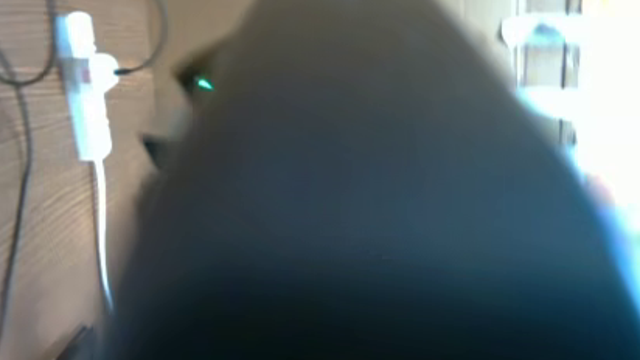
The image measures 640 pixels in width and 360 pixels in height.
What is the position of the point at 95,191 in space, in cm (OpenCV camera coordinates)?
(-33.9, 1.7, 74.6)

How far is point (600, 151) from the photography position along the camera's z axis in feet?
3.483

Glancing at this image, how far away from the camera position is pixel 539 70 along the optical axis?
3.338ft

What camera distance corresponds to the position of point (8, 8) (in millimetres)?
537

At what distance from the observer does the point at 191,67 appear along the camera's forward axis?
0.349 meters

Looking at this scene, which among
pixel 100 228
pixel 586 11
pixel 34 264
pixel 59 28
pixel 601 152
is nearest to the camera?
pixel 34 264

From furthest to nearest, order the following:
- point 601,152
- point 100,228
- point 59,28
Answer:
point 601,152, point 100,228, point 59,28

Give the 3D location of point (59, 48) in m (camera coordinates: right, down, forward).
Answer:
(-0.345, -0.174, 0.639)

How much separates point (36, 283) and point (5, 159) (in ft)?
0.518

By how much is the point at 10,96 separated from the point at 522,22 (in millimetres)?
898

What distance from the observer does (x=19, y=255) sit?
55.9 centimetres

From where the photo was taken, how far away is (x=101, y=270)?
0.767m

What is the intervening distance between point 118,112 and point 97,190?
153 mm

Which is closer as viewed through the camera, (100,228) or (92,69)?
(92,69)

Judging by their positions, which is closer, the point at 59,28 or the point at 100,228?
the point at 59,28

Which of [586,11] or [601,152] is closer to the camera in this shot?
[586,11]

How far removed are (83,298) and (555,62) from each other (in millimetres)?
949

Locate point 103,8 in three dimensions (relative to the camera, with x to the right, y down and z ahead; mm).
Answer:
(-352, -278, 782)

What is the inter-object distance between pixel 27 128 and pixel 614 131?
1.058m

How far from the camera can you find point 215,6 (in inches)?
38.72

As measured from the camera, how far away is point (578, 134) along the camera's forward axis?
1052mm

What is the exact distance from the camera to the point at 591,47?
1.006 metres

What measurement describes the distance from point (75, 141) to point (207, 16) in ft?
1.394
